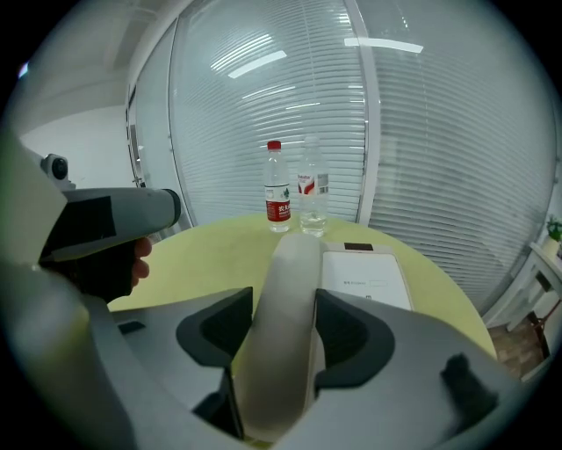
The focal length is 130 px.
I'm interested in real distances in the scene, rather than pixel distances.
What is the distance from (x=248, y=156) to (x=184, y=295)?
0.533 meters

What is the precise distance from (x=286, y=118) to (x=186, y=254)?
20.61 inches

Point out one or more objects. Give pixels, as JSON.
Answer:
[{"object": "single handset", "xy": [284, 289]}]

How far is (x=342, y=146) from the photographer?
36.0 cm

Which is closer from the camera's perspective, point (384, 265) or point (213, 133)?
point (384, 265)

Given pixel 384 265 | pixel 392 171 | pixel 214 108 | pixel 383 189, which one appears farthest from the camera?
pixel 214 108

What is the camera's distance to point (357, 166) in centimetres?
36.7

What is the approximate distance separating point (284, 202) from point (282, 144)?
0.859ft

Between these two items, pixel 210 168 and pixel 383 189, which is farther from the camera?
pixel 210 168

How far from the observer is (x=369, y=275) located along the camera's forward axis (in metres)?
0.132

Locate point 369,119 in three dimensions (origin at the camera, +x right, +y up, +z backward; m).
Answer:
(0.232, 0.276, -0.261)

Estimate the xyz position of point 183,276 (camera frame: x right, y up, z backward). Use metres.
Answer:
(-0.201, -0.108, -0.225)

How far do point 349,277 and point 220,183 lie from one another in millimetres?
713

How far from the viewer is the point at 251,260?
0.267 metres

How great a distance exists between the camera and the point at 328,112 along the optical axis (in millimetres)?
328

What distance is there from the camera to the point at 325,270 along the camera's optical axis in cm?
14.7

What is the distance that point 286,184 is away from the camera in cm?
31.3

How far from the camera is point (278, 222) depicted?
34.4 cm
